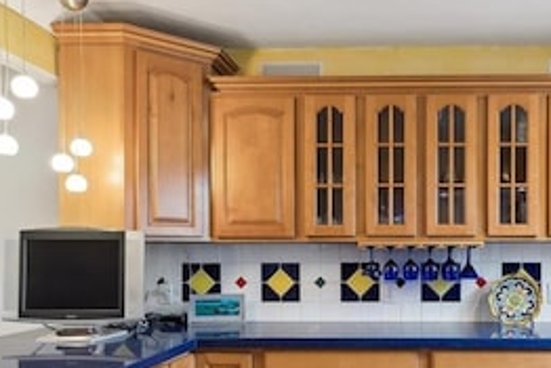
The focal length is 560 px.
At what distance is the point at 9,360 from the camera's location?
2076 mm

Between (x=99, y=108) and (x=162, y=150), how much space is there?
1.10 ft

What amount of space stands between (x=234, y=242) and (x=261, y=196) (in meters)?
0.32

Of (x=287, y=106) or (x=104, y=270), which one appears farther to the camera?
(x=287, y=106)

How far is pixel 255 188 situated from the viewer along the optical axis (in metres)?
3.02

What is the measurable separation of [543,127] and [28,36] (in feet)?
8.17

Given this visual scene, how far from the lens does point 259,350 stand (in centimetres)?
262

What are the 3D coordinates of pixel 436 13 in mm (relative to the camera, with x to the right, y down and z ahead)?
(787, -804, 2739)

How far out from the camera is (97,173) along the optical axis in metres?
2.94

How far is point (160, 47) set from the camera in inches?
120

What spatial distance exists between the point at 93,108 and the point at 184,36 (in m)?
0.61

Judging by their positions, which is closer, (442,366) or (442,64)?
(442,366)

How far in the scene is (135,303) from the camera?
2.52 metres

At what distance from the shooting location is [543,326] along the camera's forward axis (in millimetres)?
2664

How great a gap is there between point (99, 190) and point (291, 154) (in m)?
0.92

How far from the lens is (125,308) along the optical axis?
2462mm

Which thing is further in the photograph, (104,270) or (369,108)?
(369,108)

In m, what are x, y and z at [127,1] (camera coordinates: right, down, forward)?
(-0.62, -0.79, 2.88)

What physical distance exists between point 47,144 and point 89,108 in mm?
540

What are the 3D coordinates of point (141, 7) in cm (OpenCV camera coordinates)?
(-57, -79, 294)

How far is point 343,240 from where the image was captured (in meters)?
2.91
